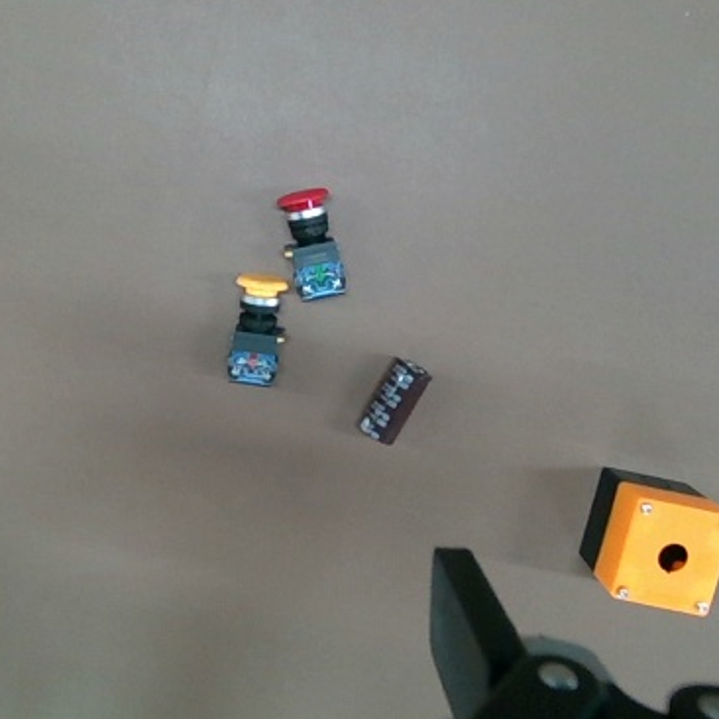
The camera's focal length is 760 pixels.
Query: Which way, leftward or rightward in the camera's view, must the small black block seen at <393, 397> be slid to knock into the orange-yellow-capped button seen at <258, 331>? Answer in JSON.
Result: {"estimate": "leftward"}
Query: If the orange-yellow-capped button seen at <258, 331> should be pushed toward the small black block seen at <393, 397>, do the fingers go on its right or left side in the camera image? Answer in JSON.
Result: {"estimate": "left"}
